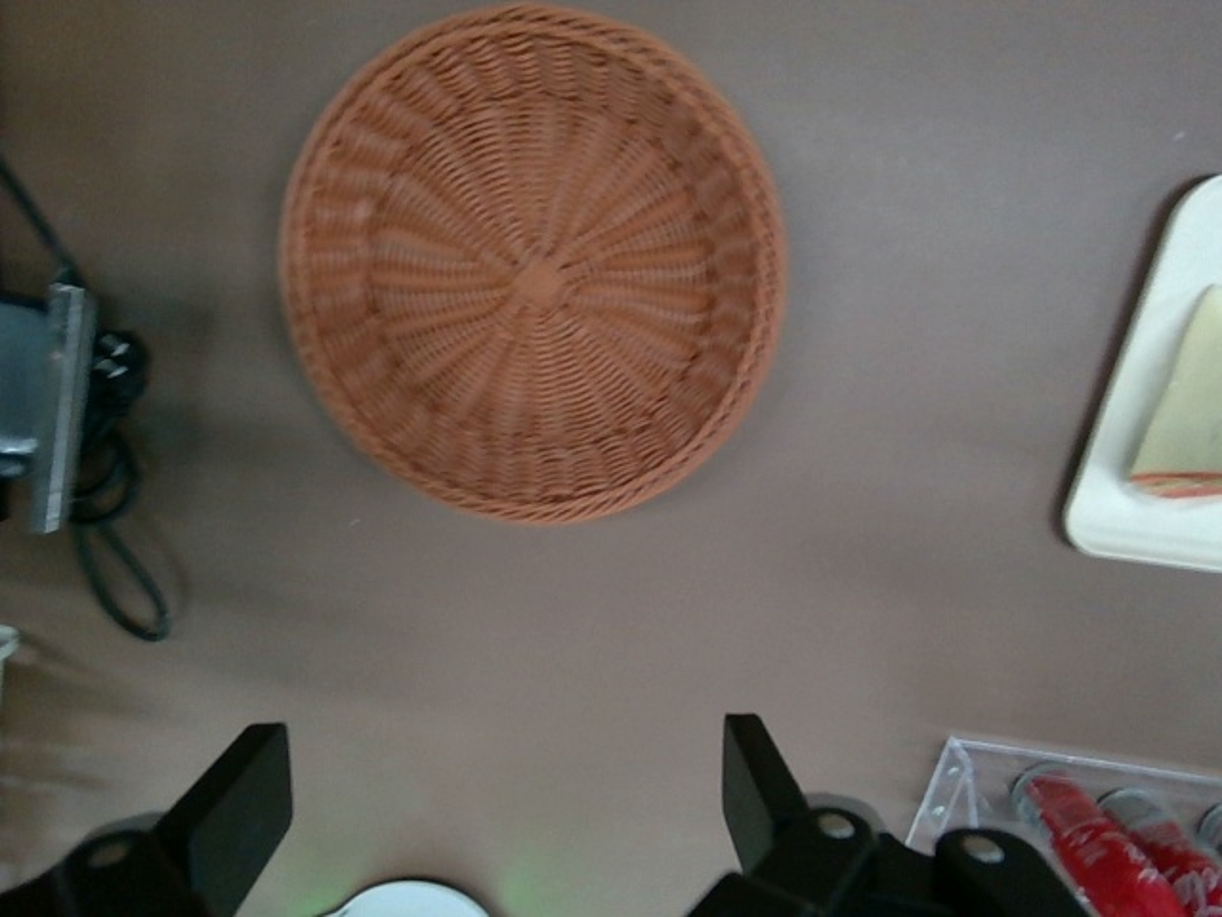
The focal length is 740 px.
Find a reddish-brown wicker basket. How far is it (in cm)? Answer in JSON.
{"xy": [531, 239], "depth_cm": 46.4}
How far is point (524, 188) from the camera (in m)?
0.46
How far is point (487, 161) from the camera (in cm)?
45.0
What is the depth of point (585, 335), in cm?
48.4
